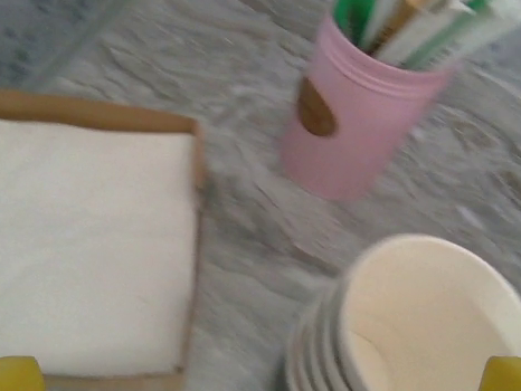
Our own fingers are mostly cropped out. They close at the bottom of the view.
The fingertips would draw even with the pink packet holder at <350, 127> after a forward move of 271 millimetres.
For alignment with the pink packet holder at <350, 127>, the direction of travel is right.
Measured along the approach axis, the fingertips are short of the napkin tray at <59, 108> by 289 millimetres.
The left/right displacement of the napkin tray at <59, 108> relative to the tool tip is 164 millimetres left.
